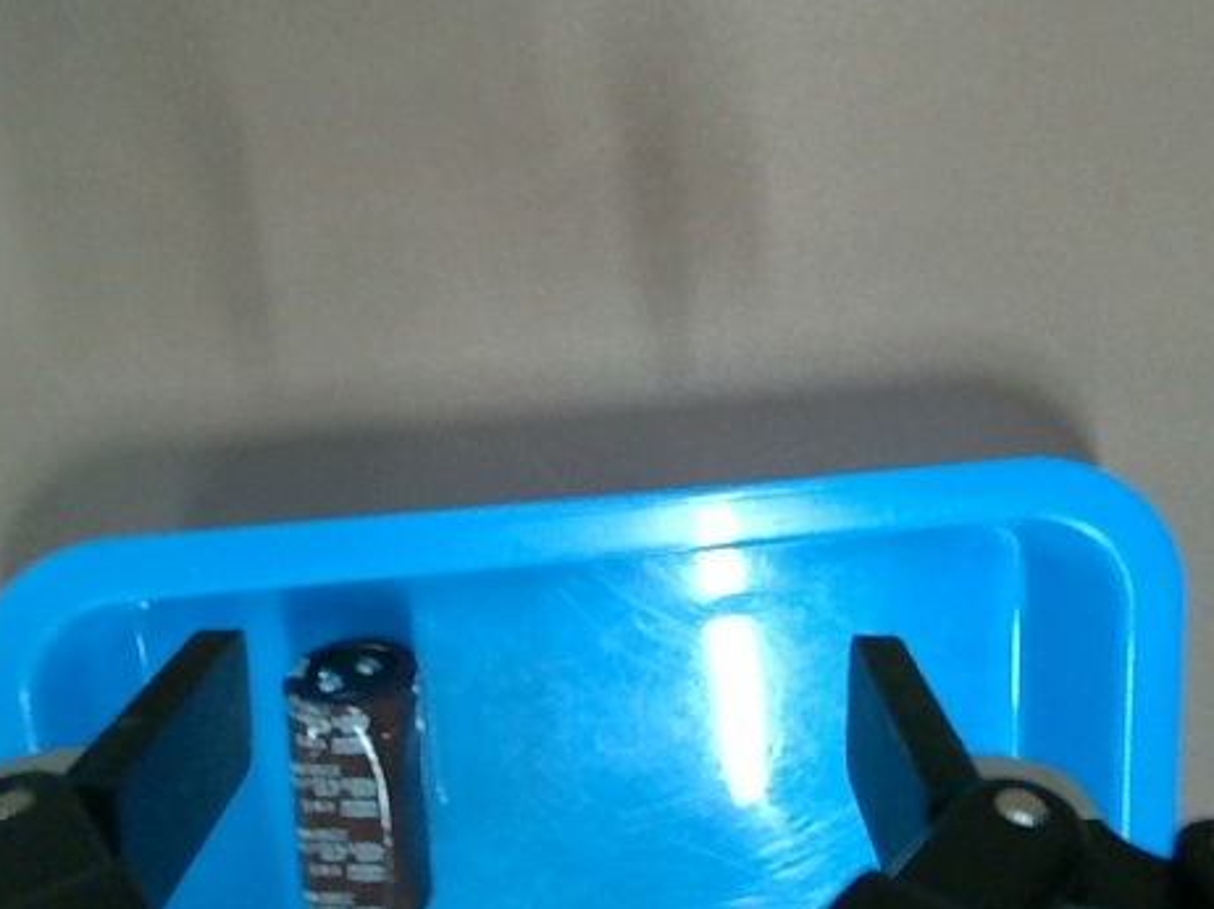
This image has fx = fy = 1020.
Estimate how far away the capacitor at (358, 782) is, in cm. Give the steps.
Actual size ≈ 2.7 cm
Endpoints: (292, 787), (418, 779)
Size in the image = √((418 - 292)² + (787 - 779)²) = 126 px
Depth = focal length × actual size / size in the image = 1020 × 2.7 / 126 = 21.9 cm
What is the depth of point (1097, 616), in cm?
23.1
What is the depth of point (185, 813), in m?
0.129
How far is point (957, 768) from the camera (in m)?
0.115
